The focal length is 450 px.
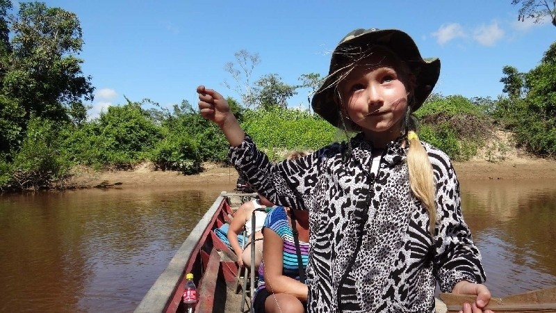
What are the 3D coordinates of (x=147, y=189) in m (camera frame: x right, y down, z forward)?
(-5.53, 1.40, 18.97)

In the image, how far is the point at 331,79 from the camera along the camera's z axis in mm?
1337

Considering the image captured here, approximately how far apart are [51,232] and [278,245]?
947 centimetres

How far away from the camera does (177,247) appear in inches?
340

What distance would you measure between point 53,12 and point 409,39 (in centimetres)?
2325

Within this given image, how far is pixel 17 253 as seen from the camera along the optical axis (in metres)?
8.47

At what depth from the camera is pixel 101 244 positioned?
29.6ft

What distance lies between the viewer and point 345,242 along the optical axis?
121 cm

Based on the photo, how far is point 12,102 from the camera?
18625 mm

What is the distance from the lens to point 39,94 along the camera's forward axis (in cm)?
1994

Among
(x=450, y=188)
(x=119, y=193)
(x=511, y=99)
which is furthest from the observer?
(x=511, y=99)

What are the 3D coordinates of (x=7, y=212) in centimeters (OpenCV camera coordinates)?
(-781, 161, 1290)

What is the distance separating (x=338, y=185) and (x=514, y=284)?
6065mm

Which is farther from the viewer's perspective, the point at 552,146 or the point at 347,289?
the point at 552,146

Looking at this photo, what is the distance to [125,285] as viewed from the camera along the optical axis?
21.4ft

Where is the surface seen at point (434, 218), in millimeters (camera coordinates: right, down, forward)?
(402, 160, 1152)

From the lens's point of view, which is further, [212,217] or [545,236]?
[545,236]

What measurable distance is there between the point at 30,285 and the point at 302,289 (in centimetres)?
600

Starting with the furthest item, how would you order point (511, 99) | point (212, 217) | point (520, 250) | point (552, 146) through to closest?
point (511, 99), point (552, 146), point (520, 250), point (212, 217)

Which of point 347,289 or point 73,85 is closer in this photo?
point 347,289

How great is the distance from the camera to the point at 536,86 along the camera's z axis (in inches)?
833

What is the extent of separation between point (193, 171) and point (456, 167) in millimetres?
12229

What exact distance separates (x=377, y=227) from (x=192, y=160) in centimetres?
2025
